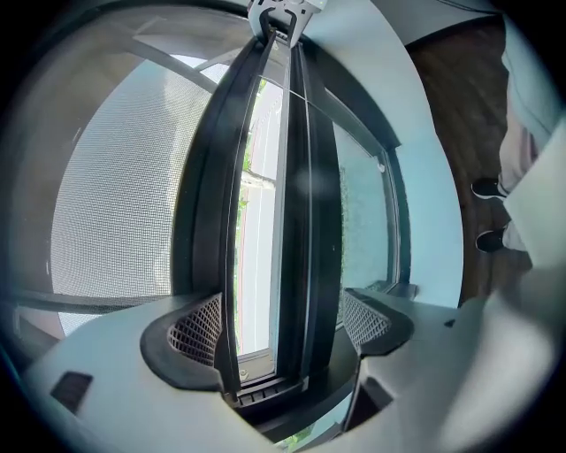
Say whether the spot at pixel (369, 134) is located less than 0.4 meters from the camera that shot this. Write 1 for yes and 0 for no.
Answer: 0
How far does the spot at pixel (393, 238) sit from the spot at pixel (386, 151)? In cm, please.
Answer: 58.4 centimeters
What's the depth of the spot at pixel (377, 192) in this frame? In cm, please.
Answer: 64.7 centimeters
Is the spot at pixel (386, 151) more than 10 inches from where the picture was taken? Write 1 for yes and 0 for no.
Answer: 1
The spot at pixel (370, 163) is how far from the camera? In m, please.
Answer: 0.664 meters
